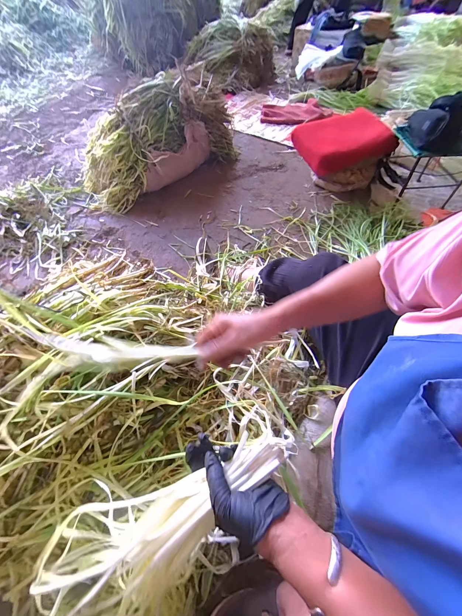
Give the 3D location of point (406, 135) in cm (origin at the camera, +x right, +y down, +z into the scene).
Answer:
(70.6, -69.1, 100.8)

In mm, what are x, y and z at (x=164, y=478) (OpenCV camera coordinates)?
(-138, 352, 518)

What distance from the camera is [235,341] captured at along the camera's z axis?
36.1 centimetres

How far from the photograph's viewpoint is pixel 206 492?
32.0cm

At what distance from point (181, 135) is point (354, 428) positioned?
53.94 inches

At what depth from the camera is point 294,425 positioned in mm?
503

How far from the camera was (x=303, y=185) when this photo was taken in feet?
4.20

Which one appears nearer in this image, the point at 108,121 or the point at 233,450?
the point at 233,450

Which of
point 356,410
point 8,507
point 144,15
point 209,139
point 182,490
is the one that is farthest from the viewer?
point 144,15

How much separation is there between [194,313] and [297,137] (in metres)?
1.02

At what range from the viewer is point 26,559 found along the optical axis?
47.5cm

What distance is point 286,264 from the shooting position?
0.66 metres

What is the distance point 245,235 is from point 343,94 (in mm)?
1578

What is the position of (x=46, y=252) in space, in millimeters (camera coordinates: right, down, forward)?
(-780, -235, 1061)

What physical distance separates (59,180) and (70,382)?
4.464 feet

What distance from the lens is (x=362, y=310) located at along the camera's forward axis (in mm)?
405

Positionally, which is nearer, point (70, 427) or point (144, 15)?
point (70, 427)

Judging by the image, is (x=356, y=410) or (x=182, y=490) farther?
(x=182, y=490)

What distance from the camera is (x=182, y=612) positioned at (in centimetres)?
48.1

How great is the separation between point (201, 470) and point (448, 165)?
1654mm

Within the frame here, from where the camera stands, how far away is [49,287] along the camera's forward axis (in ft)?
2.06

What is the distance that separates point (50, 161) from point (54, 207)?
1.930 feet

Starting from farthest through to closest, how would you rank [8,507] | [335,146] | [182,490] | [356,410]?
[335,146] > [8,507] > [182,490] > [356,410]
